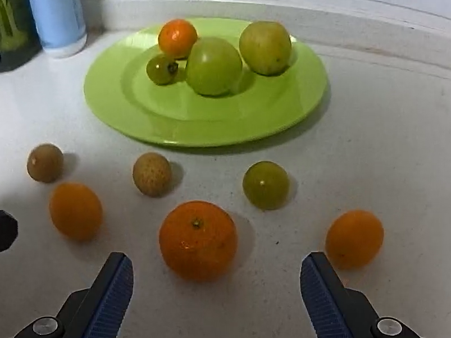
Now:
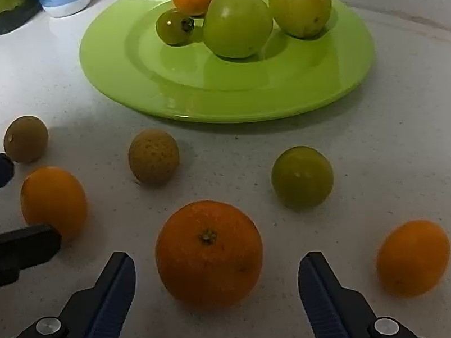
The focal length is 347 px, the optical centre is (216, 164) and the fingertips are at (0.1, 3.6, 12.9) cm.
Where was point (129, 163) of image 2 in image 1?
[133, 179]
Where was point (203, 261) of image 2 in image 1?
[194, 241]
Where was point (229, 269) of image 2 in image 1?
[213, 246]
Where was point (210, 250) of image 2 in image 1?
[199, 233]
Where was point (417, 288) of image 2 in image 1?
[357, 260]
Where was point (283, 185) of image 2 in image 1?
[252, 191]
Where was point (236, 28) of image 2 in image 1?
[213, 71]
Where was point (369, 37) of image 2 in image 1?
[323, 70]
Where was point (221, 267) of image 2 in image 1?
[207, 245]
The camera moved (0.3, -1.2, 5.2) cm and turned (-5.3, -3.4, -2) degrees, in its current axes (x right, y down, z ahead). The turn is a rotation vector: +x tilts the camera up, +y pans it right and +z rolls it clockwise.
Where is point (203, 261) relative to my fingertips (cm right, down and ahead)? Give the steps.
Match in image 1: (194, 241)
Lens distortion: small
Corrected for the turn = (194, 241) rotated by (5.3, 3.4, 2) degrees = (213, 207)
Shift in y = 207 - 261 = -54 px
Pixels from centre = 207 - 164 = 43 px
Depth = (focal length * move down - pixels from centre * move ahead) / shift = (347 * (-1.2) - 43 * 5.2) / (-54) = (-416.4 - 223.6) / (-54) = -640 / (-54) = 11.9 cm
Right of the camera = (x - centre x) * depth / focal length = (203 - 216) * 11.9 / 347 = -0.4 cm
Down from the camera = (y - centre y) * depth / focal length = (261 - 164) * 11.9 / 347 = 3.3 cm
Offset = (right, down, depth) - fingertips = (-0.4, 3.3, 11.9) - (0.1, 3.6, 12.9) = (-0.5, -0.3, -1.0) cm
Between the fingers? yes
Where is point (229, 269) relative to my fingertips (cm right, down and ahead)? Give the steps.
Match in image 1: (213, 246)
Lens distortion: small
Corrected for the turn = (213, 246) rotated by (5.3, 3.4, 2) degrees = (231, 213)
Shift in y = 213 - 269 = -56 px
Pixels from centre = 213 - 164 = 49 px
Depth = (focal length * move down - pixels from centre * move ahead) / shift = (347 * (-1.2) - 49 * 5.2) / (-56) = (-416.4 - 254.8) / (-56) = -671.2 / (-56) = 12.0 cm
Right of the camera = (x - centre x) * depth / focal length = (229 - 216) * 12.0 / 347 = 0.4 cm
Down from the camera = (y - centre y) * depth / focal length = (269 - 164) * 12.0 / 347 = 3.6 cm
Offset = (right, down, depth) - fingertips = (0.4, 3.6, 12.0) - (0.1, 3.6, 12.9) = (0.3, 0.0, -0.9) cm
Between the fingers? yes
